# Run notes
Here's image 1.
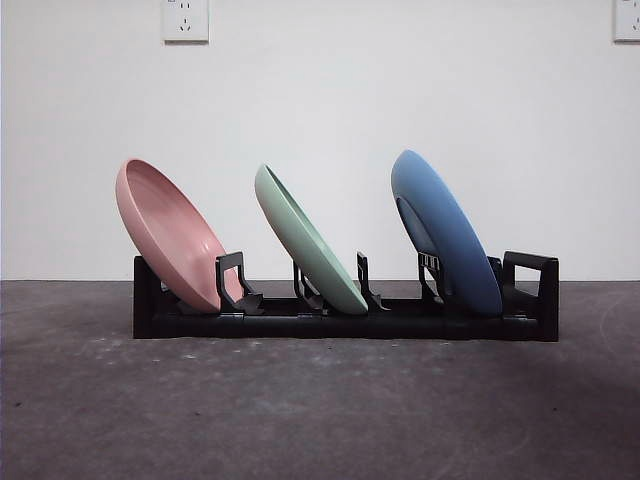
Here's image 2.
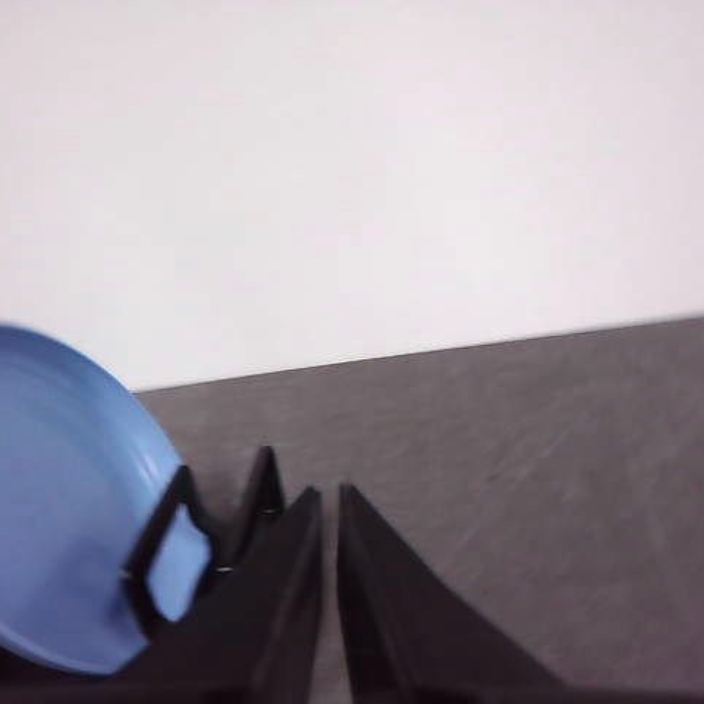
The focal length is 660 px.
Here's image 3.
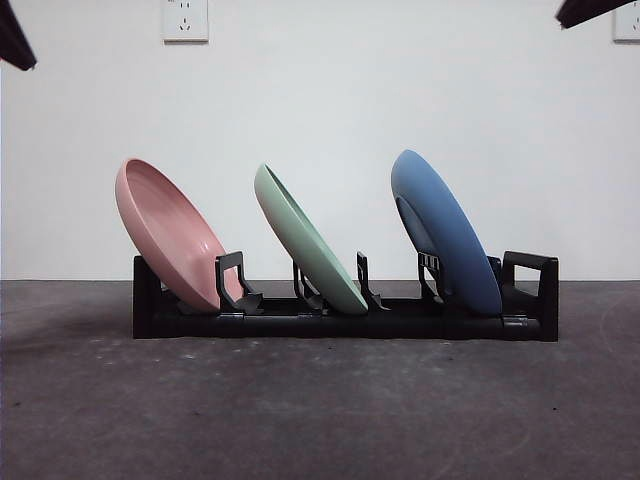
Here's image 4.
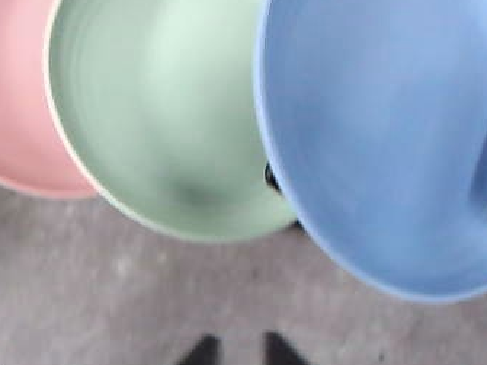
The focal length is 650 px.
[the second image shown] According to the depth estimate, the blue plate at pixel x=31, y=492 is 14 inches from the camera.
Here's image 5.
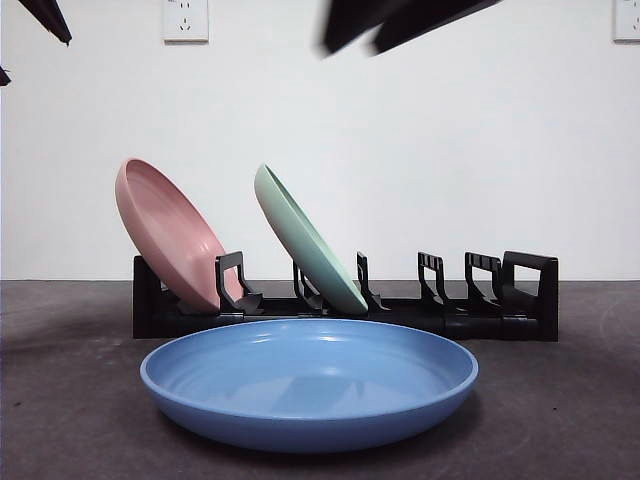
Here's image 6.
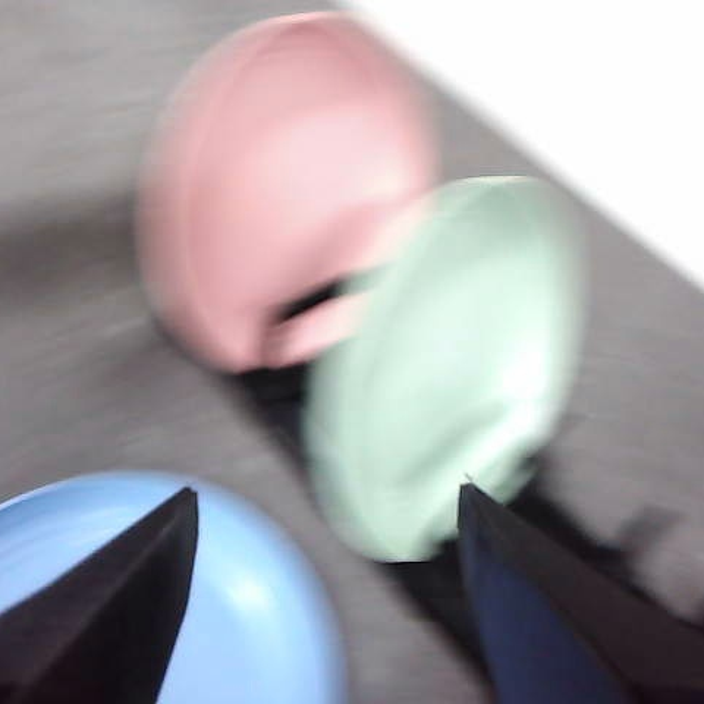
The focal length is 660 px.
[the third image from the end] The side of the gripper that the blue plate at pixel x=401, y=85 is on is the right.
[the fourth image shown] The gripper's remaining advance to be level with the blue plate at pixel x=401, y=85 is 9 inches.
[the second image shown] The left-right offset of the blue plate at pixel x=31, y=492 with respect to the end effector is 6 inches to the left.
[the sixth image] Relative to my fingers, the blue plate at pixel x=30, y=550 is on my left.
